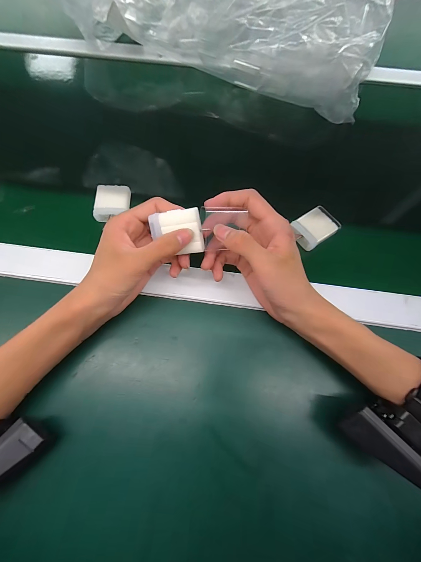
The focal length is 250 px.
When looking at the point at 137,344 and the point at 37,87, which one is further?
the point at 37,87

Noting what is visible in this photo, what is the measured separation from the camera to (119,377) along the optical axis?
0.842ft

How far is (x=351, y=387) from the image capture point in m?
0.243

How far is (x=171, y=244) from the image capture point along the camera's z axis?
0.716 ft

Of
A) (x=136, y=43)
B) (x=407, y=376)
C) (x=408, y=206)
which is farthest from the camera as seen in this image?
(x=408, y=206)

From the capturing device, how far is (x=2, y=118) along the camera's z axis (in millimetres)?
1202

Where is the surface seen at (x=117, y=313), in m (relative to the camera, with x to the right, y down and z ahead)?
(-0.099, 0.034, 0.262)

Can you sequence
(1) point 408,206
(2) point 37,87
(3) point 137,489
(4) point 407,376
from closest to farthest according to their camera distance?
(4) point 407,376
(3) point 137,489
(1) point 408,206
(2) point 37,87

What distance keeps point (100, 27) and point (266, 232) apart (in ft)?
1.898

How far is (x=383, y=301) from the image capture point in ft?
2.381

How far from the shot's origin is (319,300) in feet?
0.773

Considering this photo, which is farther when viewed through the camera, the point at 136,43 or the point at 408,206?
the point at 408,206

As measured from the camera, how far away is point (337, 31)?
0.368 meters

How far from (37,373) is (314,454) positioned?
0.915ft

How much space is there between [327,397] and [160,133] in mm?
739

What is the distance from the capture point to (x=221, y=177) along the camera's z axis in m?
0.743

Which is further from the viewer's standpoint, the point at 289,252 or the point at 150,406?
the point at 150,406

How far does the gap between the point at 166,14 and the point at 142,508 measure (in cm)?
69.1

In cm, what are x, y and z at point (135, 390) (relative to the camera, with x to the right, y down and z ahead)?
(-7.7, 11.2, 25.3)

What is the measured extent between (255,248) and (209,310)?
0.329 ft

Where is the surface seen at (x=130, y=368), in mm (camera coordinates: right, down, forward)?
(-85, 92, 261)

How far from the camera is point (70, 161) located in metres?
1.551

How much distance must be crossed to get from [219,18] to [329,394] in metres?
0.539
